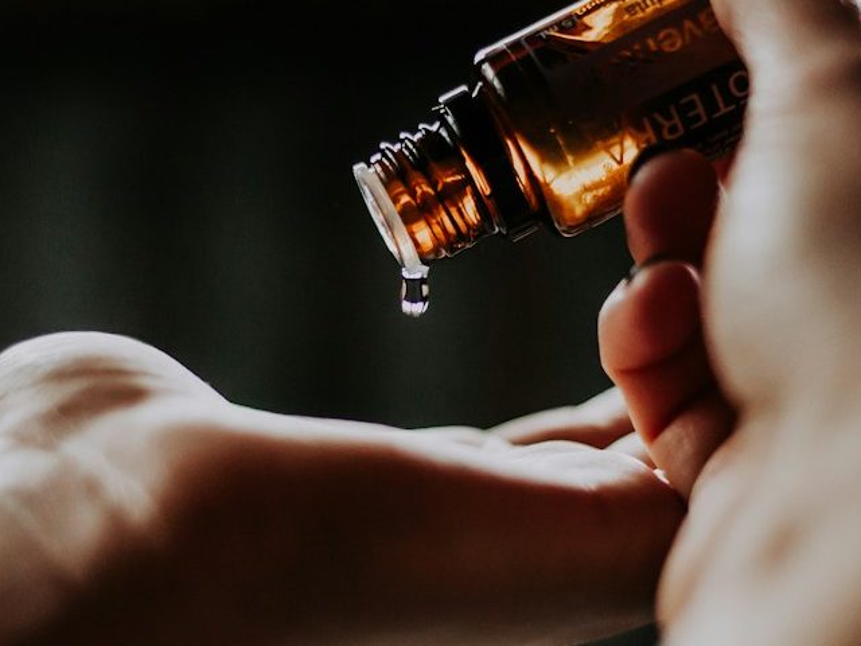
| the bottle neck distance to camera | 25 cm |
